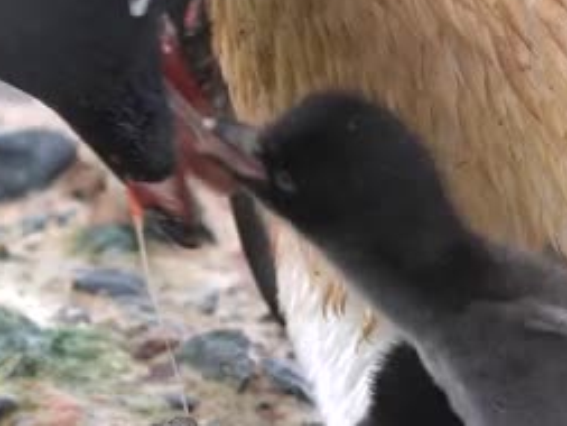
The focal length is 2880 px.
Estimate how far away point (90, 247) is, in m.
1.580
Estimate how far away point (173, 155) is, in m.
1.290
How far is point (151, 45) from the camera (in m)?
1.260
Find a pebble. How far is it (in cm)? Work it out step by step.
Position in the image: (220, 357)
Endpoints: (182, 346), (252, 366)
Size in pixels = sqrt((252 - 182)^2 + (366 - 346)^2) = 73 px
Actual size ≈ 4.0 cm
Depth = focal length * actual size / size in pixels = 2880 * 4.0 / 73 = 157.8 cm
